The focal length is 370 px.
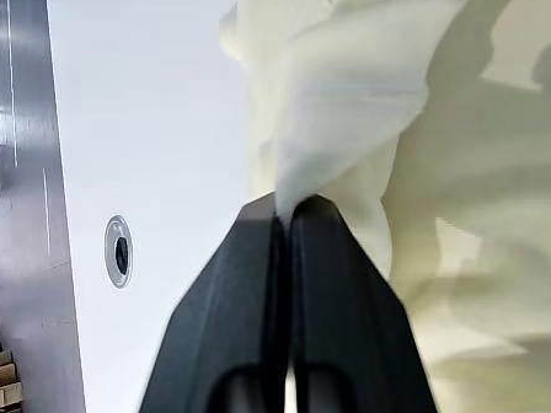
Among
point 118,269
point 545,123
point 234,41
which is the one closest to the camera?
point 545,123

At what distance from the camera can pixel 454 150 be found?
0.103 m

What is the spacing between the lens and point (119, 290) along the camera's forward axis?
0.353 m

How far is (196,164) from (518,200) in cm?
19.4

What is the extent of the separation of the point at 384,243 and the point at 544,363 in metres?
0.052

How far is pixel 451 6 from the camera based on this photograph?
95 millimetres

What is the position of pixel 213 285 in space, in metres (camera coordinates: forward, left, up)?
(0.066, 0.011, -0.014)

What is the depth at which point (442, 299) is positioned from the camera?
112 mm

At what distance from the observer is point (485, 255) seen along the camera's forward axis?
103 millimetres

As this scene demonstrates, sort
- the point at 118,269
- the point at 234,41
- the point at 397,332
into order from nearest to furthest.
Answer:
the point at 397,332
the point at 234,41
the point at 118,269

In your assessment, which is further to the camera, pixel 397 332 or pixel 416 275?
pixel 416 275

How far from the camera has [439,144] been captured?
0.105 m

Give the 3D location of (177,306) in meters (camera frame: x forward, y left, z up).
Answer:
(0.067, 0.017, -0.017)

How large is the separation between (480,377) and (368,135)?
77 millimetres

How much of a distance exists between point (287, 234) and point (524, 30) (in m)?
0.084

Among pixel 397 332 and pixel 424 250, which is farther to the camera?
pixel 424 250

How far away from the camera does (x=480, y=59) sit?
9.7 cm

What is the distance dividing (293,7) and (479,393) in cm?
14.1

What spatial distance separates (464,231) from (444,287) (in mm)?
19

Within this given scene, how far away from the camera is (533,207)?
92 millimetres

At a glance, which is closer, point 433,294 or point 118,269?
point 433,294

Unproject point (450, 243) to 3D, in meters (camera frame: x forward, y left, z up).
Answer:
(0.109, -0.054, -0.012)

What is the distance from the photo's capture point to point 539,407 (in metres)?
0.092
